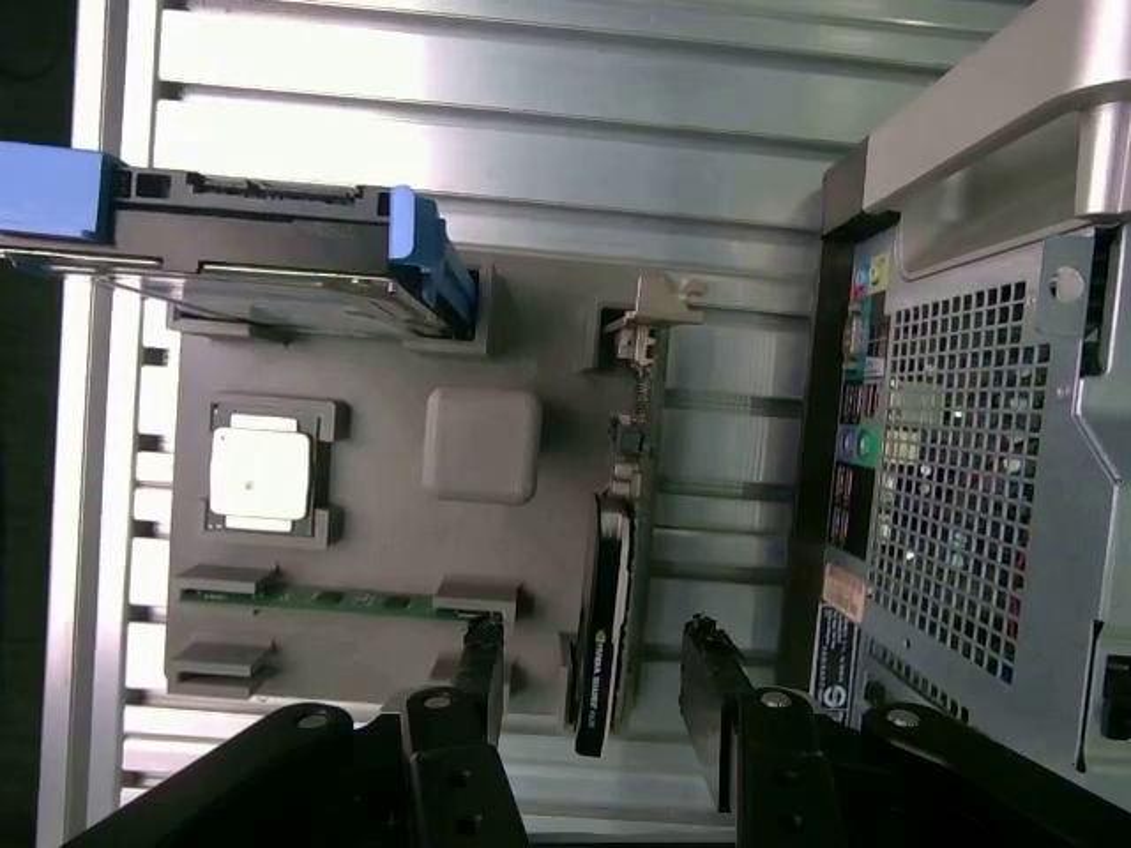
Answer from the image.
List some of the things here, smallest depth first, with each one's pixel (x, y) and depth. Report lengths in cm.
silver computer case: [995, 571]; 19.8 cm
green RAM stick: [283, 596]; 29.9 cm

